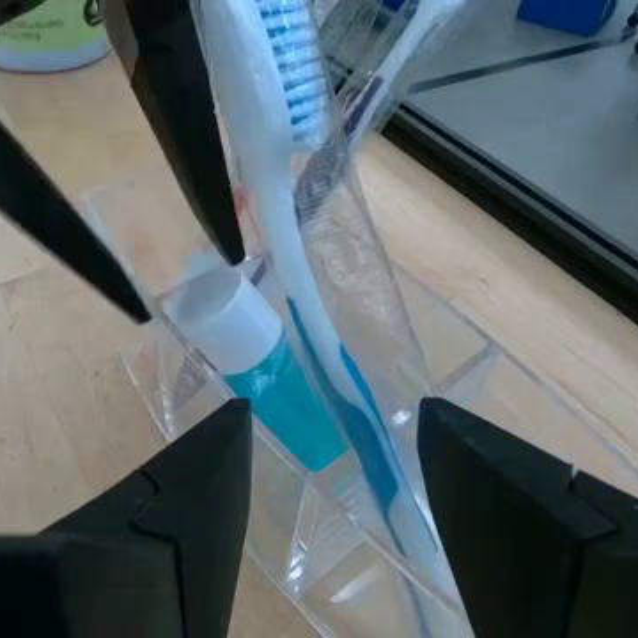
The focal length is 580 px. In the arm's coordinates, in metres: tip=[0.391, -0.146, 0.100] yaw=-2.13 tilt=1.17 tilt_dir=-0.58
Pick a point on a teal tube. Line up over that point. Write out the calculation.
Teal tube: pixel (266, 367)
Spot straight below the gripper: (299, 615)
Offset right in the image ≈ -0.012 m
Offset up in the image ≈ 0.044 m
Image right, in the arm's axes = (cos(yaw), sin(yaw)) = (cos(-2.13), sin(-2.13)) = (-0.531, -0.848)
Image up, in the arm's axes = (-sin(yaw), cos(yaw)) = (0.848, -0.531)
Move = offset right × image right + offset up × image up = -0.012 × (-0.531, -0.848) + 0.044 × (0.848, -0.531) = (0.044, -0.013) m
Goal = tip + move = (0.391, -0.146) + (0.044, -0.013) = (0.435, -0.159) m
Distance to move = √(0.044² + (-0.013)²) = 0.046 m
Lined up to begin with (within 0.02 m)? 0.046 ≥ 0.02, so no
